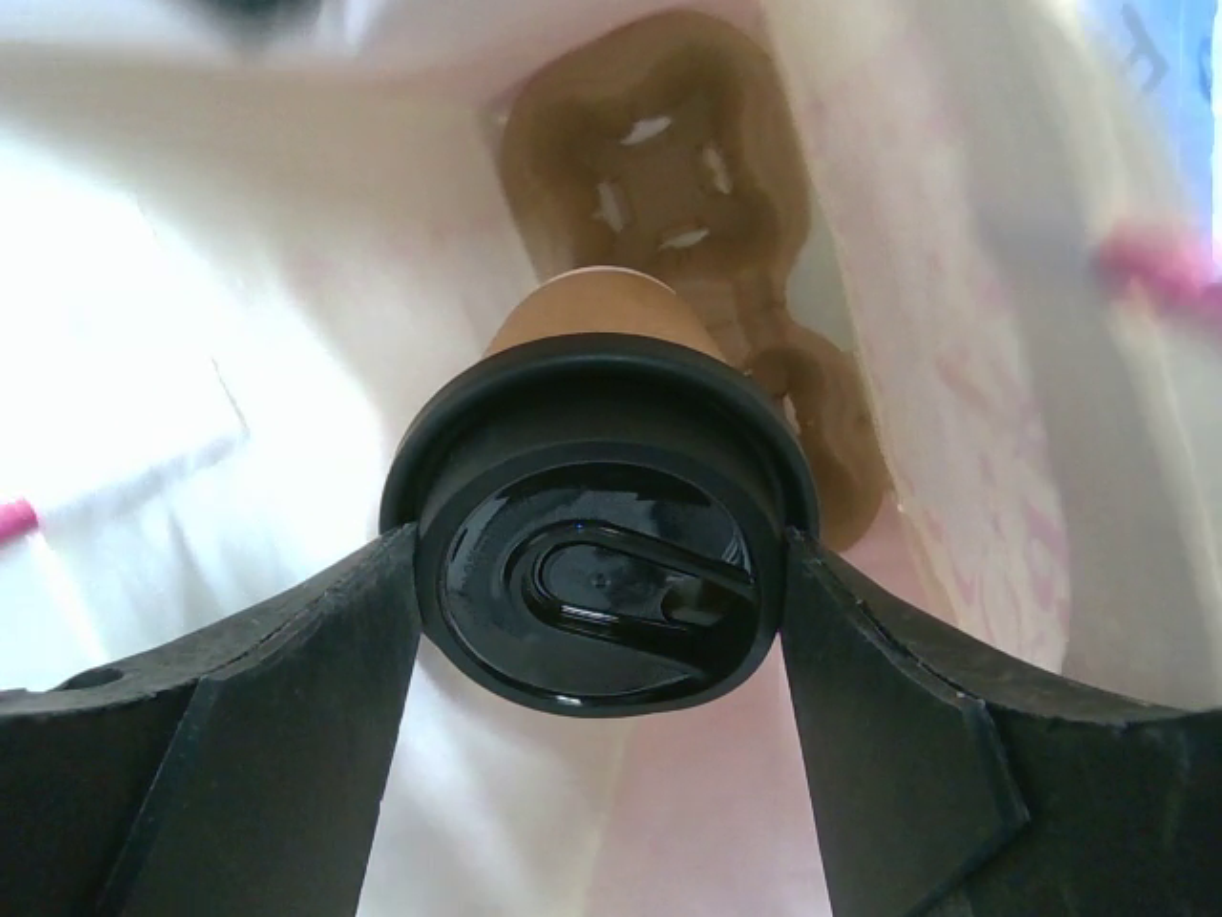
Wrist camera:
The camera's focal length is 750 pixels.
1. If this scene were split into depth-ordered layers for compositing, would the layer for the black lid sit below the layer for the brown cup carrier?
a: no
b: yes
a: no
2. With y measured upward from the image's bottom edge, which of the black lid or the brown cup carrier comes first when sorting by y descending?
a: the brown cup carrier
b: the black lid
a: the brown cup carrier
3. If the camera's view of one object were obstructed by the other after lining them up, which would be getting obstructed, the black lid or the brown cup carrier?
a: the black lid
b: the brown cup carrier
b: the brown cup carrier
